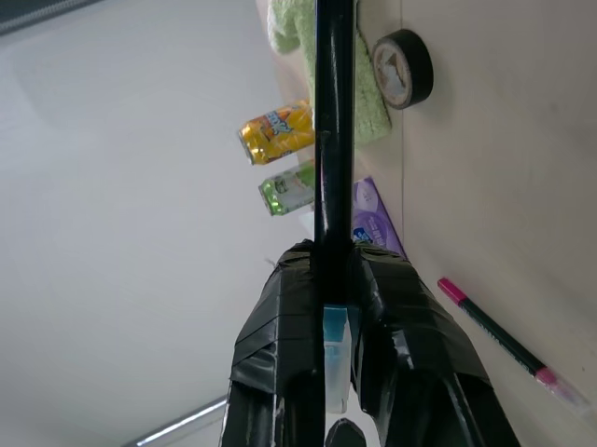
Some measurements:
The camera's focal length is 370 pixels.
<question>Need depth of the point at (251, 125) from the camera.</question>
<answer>45.0cm.</answer>
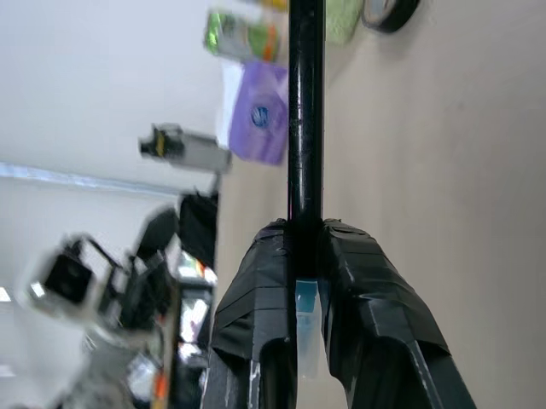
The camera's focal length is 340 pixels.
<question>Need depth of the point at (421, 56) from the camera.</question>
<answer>20.1cm.</answer>
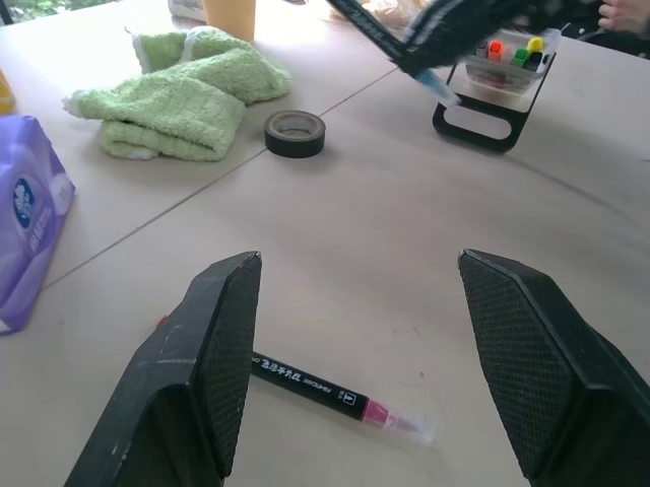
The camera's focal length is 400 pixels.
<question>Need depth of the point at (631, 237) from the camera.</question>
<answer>28.0cm.</answer>
